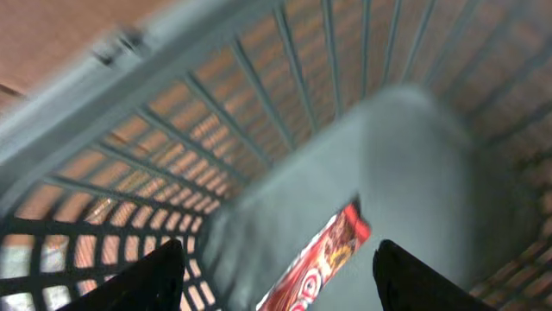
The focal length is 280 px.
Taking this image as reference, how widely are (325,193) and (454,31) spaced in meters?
0.214

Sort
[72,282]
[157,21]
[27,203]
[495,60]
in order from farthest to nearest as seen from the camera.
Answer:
[495,60]
[72,282]
[27,203]
[157,21]

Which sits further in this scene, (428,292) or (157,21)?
(157,21)

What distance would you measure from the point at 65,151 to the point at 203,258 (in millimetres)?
231

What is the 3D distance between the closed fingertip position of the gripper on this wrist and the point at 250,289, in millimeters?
278

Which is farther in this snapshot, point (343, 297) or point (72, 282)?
point (343, 297)

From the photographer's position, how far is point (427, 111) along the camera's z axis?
34.8 centimetres

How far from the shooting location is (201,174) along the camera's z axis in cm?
27.8

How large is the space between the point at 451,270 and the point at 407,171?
0.115m

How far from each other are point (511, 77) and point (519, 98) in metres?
0.023

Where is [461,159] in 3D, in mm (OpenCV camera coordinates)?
(214, 4, 325)

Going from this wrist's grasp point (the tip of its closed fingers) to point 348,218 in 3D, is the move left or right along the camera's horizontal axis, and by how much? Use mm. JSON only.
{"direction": "right", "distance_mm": 79}

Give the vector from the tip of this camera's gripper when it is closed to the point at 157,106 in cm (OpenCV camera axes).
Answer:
(-7.8, -6.6, 8.7)

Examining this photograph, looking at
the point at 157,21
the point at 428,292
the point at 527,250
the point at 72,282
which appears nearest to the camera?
the point at 428,292

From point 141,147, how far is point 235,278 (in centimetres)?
21.9

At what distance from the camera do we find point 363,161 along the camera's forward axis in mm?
350

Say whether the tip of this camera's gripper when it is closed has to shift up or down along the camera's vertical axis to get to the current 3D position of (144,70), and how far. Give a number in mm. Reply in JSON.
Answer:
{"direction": "up", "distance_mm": 82}

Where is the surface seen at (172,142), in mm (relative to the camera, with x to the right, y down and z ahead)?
(-82, -11, 217)

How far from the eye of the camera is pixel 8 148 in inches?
5.88

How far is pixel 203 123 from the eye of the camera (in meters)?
0.219

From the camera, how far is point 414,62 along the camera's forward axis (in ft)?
1.028

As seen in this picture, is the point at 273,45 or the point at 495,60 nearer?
the point at 273,45

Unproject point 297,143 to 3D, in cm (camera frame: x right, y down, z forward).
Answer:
(2.4, -1.5, 34.6)

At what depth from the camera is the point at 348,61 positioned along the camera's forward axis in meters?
0.266

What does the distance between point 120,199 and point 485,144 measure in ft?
1.254

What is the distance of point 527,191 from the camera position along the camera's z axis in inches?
11.56

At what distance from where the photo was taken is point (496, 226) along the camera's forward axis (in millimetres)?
299
